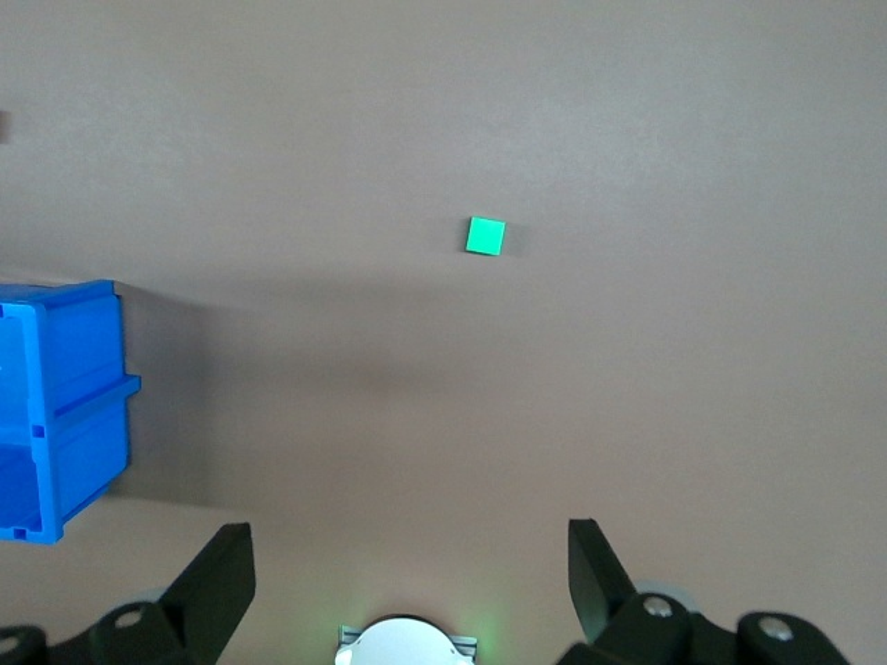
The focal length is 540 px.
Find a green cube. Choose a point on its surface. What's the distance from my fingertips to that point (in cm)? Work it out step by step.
Where the fingertips would meet: at (411, 529), depth: about 16.4 cm
Green cube: at (484, 236), depth: about 56.1 cm
Forward = object depth - fingertip depth = 56.1 - 16.4 = 39.7 cm
Right of the fingertips: about 5.0 cm
Down from the fingertips: about -16.3 cm
Distance = sqrt(forward^2 + right^2 + down^2) = sqrt(39.7^2 + 5.0^2 + (-16.3)^2) = 43.2 cm
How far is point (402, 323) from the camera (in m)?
0.616
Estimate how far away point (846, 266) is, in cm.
56.7
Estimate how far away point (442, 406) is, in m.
0.637
